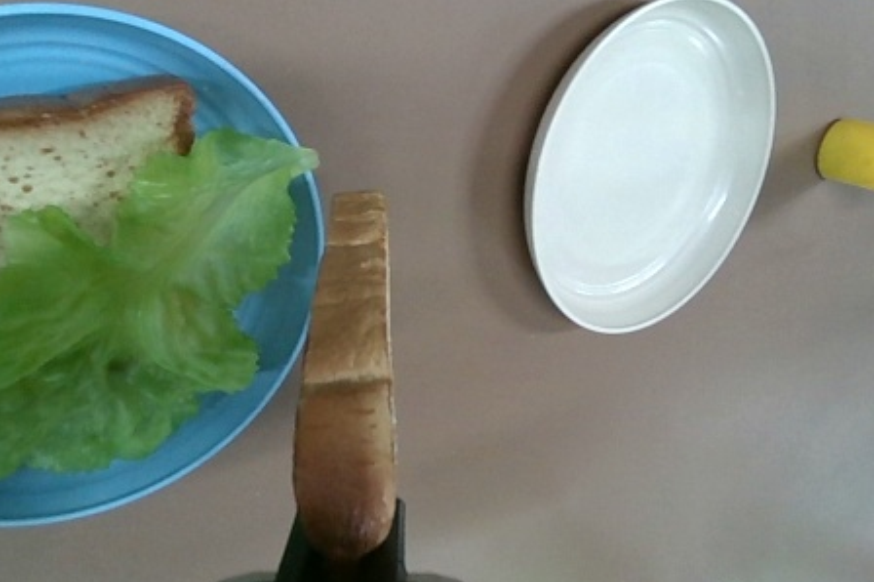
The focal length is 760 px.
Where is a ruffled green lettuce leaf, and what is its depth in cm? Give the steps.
Position in the image: (108, 307)
Edges: (22, 467), (241, 132)
Size in the image = sqrt((241 - 22)^2 + (467 - 132)^2) = 400 px
True size ≈ 14.6 cm
Depth = focal length * true size / size in the image = 760 * 14.6 / 400 = 27.7 cm
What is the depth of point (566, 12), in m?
0.39
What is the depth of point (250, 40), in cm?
30.5
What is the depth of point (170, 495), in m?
0.36
